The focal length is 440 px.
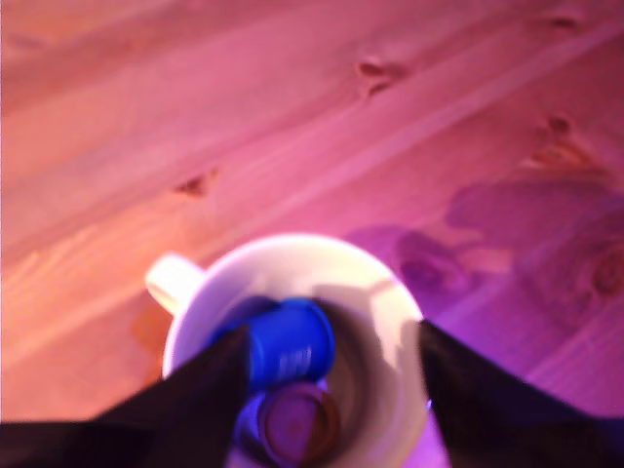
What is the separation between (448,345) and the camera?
108mm

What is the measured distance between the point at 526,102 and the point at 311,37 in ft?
0.503

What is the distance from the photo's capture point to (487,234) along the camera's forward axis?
0.251m

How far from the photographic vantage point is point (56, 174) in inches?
9.66

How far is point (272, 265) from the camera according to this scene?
0.158m

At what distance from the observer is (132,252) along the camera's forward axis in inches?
9.00

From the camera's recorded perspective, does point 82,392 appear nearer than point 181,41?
Yes

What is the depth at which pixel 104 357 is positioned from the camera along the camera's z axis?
0.205m

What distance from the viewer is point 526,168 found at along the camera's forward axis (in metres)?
0.274

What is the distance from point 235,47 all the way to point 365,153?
0.389ft

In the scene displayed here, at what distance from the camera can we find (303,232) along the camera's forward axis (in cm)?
24.2

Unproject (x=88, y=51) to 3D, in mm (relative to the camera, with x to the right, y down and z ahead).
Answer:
(-147, -122, 287)

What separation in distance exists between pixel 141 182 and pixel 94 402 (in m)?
0.116

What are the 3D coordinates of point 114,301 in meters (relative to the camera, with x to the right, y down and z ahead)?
(-0.098, 0.031, 0.217)

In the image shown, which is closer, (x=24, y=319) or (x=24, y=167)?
(x=24, y=319)

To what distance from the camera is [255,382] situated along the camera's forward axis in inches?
6.10

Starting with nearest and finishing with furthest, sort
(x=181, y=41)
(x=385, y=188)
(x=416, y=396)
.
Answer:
(x=416, y=396)
(x=385, y=188)
(x=181, y=41)

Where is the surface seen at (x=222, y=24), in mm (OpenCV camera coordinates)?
(-64, -148, 307)

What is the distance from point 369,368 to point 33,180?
20.5cm

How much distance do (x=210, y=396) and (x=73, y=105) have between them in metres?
0.240

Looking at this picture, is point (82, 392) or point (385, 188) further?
point (385, 188)

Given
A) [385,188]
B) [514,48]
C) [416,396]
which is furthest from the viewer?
[514,48]
